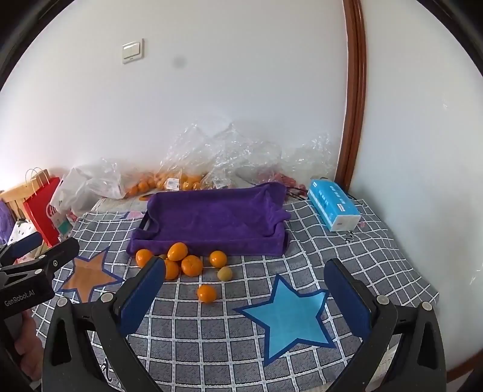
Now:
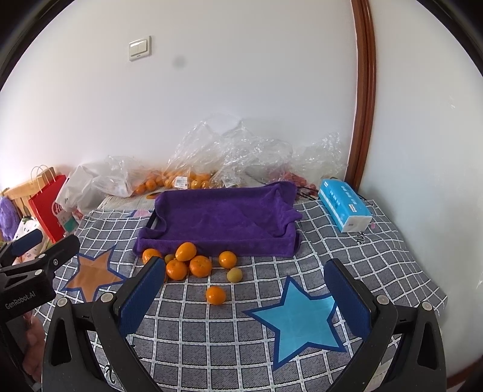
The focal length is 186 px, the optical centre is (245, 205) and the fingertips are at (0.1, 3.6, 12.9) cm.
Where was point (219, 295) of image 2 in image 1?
[210, 294]
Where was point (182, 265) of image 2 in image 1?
[174, 264]
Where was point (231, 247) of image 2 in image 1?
[221, 247]
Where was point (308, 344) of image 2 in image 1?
[298, 340]
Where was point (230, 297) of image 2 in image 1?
[221, 295]
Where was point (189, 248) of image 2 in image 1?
[181, 248]
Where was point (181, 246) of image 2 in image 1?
[173, 246]
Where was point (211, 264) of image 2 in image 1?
[202, 263]
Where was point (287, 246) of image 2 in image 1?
[276, 245]
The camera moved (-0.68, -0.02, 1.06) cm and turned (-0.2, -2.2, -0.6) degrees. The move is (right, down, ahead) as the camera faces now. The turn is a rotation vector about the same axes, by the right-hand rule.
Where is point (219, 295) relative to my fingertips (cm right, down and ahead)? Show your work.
Same point in image 1: (210, 294)
Lens distortion: small
Without the rotation = (210, 294) rotated by (0.2, 2.2, 0.6) degrees = (216, 292)
Disparity in x = 216 − 219 = -3 px, too small to triangulate
Estimated depth ≈ 27.0 cm
Right of the camera ≈ -4.0 cm
Down from the camera ≈ 14.4 cm
Offset = (right, down, depth) − fingertips = (-4.0, 14.4, 27.0) − (0.1, 3.6, 12.9) = (-4.1, 10.8, 14.1) cm
Would closing now pinch that exact spot? no
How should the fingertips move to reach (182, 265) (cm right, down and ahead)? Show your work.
Same point in image 1: (174, 264)
Lens distortion: small
Without the rotation = (174, 264) rotated by (0.2, 2.2, 0.6) degrees = (182, 262)
Disparity in y = 262 − 265 = -3 px, too small to triangulate
Estimated depth ≈ 31.5 cm
Right of the camera ≈ -11.5 cm
Down from the camera ≈ 11.0 cm
Offset = (right, down, depth) − fingertips = (-11.5, 11.0, 31.5) − (0.1, 3.6, 12.9) = (-11.6, 7.4, 18.6) cm
Would closing now pinch that exact spot? no
